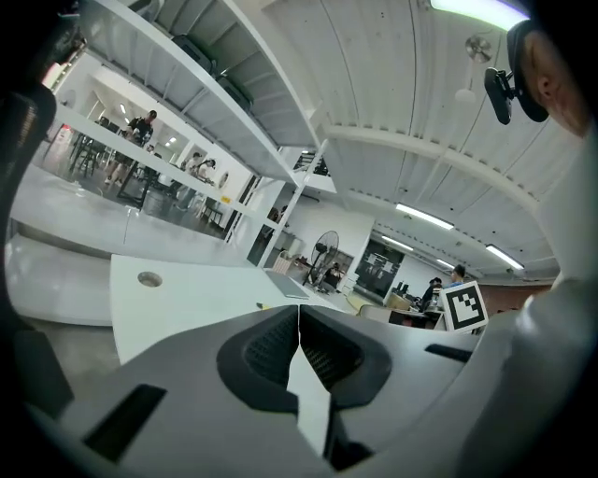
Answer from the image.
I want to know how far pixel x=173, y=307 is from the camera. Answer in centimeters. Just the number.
21.7
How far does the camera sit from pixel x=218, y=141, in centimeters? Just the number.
101.5
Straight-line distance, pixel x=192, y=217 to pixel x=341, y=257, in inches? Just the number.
189.9
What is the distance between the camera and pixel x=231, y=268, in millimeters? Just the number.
558
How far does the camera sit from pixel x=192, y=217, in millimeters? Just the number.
3341
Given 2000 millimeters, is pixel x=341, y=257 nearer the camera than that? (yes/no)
no
